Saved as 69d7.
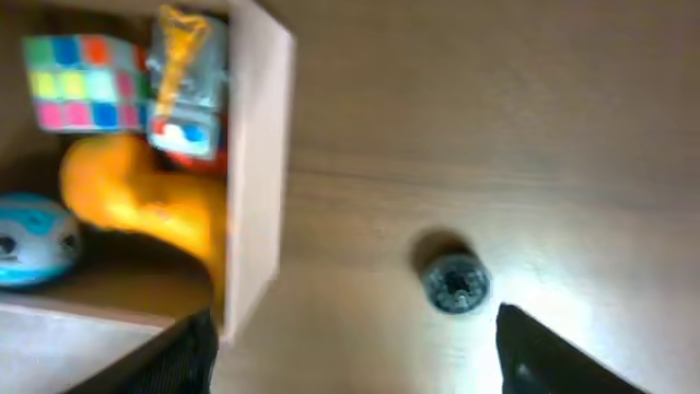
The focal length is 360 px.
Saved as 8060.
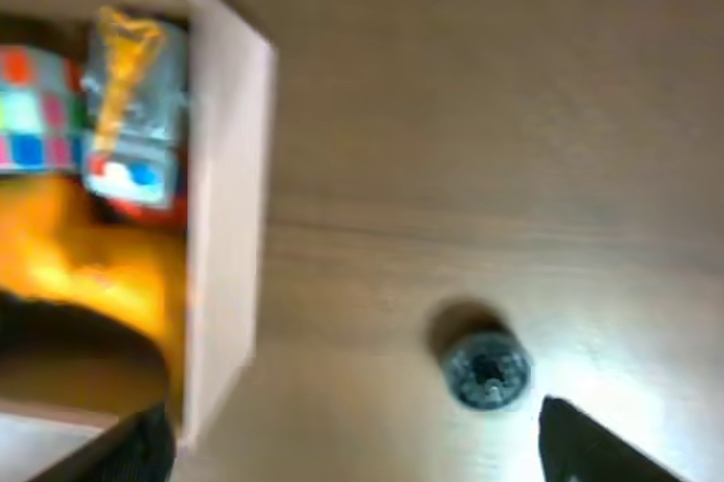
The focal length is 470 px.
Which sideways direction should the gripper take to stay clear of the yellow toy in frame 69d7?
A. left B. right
B
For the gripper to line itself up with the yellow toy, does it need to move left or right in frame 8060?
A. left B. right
A
